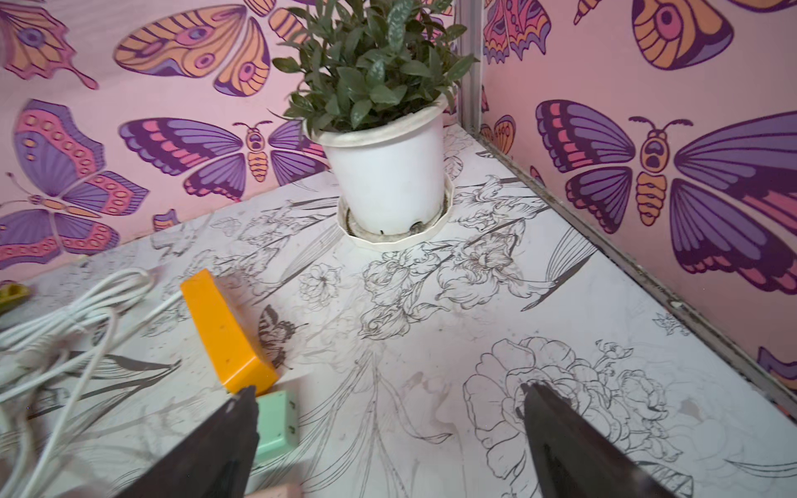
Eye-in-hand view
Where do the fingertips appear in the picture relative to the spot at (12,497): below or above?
The fingertips appear above the spot at (12,497) in the picture.
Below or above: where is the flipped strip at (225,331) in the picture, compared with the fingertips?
The flipped strip at (225,331) appears above the fingertips in the picture.
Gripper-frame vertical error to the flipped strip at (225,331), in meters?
Move 0.096 m down.
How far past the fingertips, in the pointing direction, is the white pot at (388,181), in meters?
Around 0.241 m forward.
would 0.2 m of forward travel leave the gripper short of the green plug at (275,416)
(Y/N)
N
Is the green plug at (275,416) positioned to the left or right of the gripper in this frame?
Left, judging by the image.
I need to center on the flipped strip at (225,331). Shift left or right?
Left, that's it.
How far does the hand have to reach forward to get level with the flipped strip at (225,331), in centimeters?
Roughly 13.5 cm.
